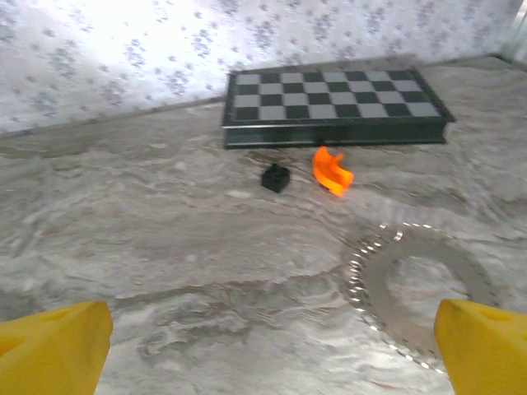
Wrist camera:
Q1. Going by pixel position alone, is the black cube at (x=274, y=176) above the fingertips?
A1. yes

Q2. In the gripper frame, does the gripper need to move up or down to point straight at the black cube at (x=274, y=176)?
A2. down

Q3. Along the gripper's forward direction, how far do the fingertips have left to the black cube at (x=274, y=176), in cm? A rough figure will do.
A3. 34

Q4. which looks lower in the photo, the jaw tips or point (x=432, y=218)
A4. the jaw tips

